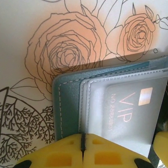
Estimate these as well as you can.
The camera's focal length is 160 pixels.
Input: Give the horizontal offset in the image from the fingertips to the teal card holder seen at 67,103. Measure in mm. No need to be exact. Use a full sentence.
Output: The arm's lateral step to align the jaws with the teal card holder seen at 67,103 is 7 millimeters to the left.
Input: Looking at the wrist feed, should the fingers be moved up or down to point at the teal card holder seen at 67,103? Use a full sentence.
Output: In the wrist camera image, pointing straight at the teal card holder seen at 67,103 requires the gripper to move up.
